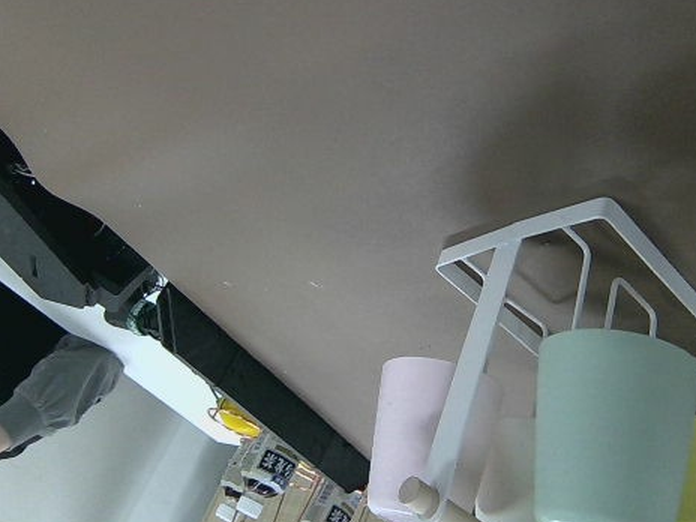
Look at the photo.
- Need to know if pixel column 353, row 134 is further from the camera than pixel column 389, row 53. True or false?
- True.
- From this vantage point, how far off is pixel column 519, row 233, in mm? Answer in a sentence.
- Its depth is about 396 mm.
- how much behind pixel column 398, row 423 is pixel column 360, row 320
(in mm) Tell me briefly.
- About 199 mm.
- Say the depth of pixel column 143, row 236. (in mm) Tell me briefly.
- 618 mm or so.
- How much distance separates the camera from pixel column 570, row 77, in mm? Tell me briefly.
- Depth: 309 mm.
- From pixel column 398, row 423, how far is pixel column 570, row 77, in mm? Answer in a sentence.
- The distance is about 203 mm.
